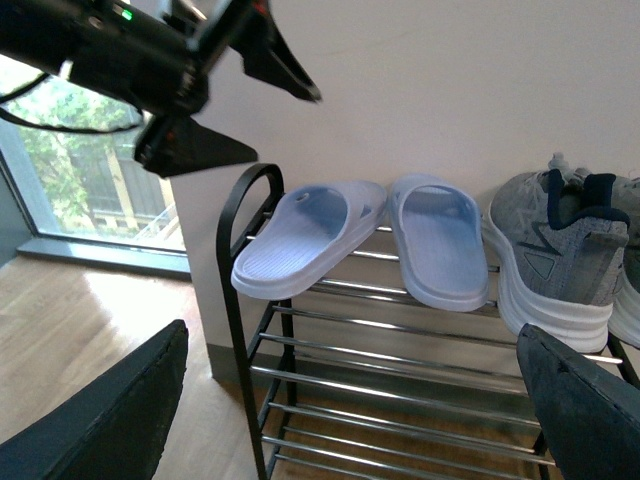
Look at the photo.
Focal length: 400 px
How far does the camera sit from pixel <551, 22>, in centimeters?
41.2cm from the camera.

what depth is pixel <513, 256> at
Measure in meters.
About 0.348m.

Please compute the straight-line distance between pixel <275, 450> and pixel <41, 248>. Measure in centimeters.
approx 118.2cm

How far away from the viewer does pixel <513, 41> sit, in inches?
Depth: 16.8in.

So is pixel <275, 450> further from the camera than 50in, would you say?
nope

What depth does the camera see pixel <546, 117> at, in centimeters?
45.9cm, roughly.

